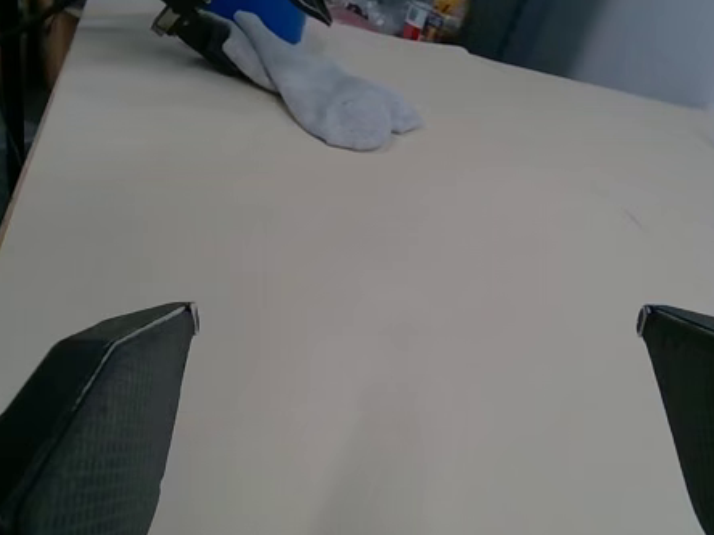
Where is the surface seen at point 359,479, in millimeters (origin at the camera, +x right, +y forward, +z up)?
(1, 199, -67)

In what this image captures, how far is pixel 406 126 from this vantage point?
477mm

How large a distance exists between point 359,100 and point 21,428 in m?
0.455

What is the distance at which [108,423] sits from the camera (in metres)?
0.071

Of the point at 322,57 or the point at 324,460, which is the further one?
the point at 322,57

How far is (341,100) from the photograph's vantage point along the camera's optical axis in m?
0.482

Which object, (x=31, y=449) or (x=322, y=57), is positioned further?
(x=322, y=57)

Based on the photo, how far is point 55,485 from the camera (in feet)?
0.195

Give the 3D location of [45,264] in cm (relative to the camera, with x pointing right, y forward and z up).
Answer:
(-12.2, 25.1, 0.1)

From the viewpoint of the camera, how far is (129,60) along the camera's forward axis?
445mm

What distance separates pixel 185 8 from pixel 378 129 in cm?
15.4

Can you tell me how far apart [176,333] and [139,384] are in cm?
1.7

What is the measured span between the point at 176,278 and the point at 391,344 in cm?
9.3

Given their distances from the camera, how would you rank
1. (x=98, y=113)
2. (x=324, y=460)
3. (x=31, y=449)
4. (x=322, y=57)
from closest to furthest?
(x=31, y=449) < (x=324, y=460) < (x=98, y=113) < (x=322, y=57)

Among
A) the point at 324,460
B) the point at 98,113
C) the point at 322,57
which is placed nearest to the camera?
the point at 324,460

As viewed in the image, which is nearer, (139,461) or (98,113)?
(139,461)

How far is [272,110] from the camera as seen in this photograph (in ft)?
1.438

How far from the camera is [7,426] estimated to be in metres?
0.062

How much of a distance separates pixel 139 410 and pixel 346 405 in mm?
151

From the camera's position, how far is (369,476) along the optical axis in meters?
0.201

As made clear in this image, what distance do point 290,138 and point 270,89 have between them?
0.077 meters

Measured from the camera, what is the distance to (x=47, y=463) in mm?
59

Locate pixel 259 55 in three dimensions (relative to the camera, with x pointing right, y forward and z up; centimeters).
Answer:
(-7.2, 47.0, 15.7)
